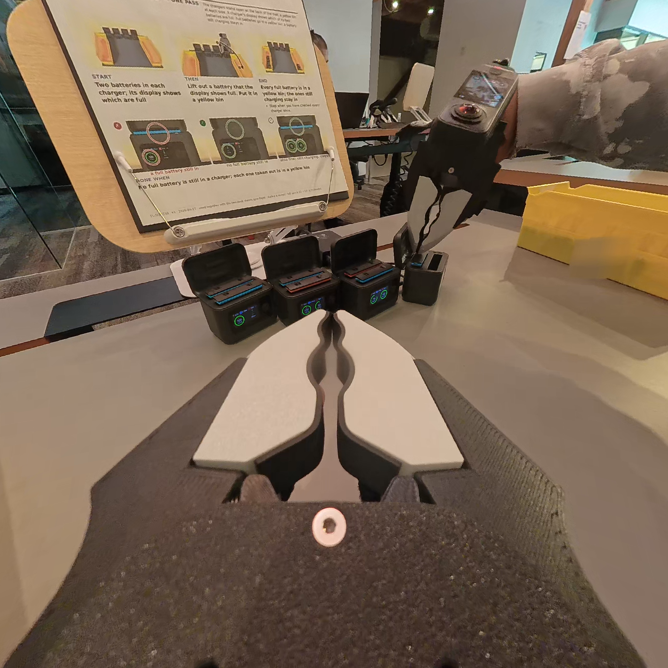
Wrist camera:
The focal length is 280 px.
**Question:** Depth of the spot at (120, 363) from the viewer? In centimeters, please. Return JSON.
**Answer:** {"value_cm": 30.3}

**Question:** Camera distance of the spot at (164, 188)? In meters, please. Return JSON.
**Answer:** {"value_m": 0.319}

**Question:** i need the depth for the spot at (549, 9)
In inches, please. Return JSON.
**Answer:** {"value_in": 172.9}

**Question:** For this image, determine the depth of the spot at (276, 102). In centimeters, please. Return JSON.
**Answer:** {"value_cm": 36.9}

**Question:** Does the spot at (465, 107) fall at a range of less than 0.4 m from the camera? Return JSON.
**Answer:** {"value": true}

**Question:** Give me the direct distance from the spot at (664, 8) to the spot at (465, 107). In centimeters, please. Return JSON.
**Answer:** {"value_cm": 792.2}

